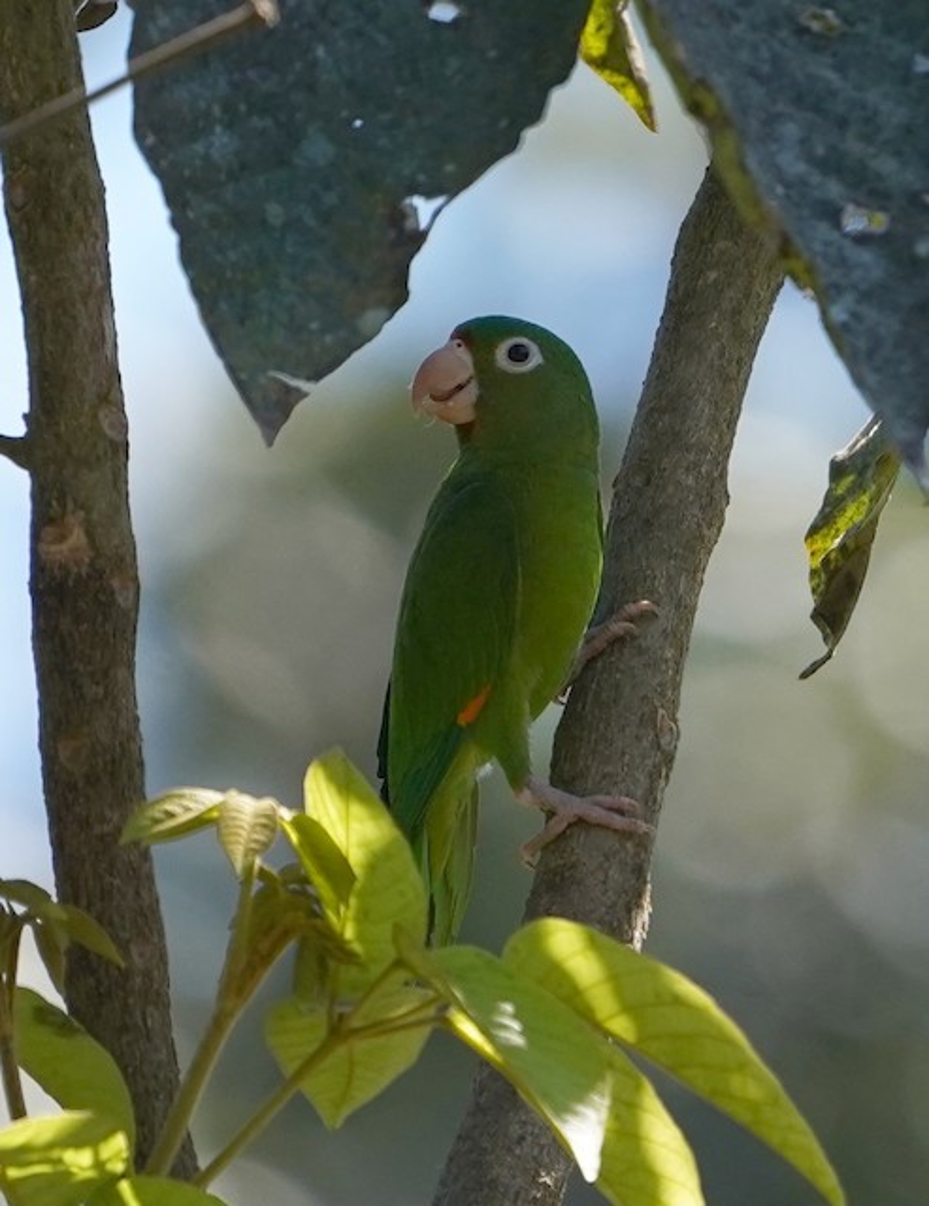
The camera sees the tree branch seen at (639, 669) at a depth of 76 cm.
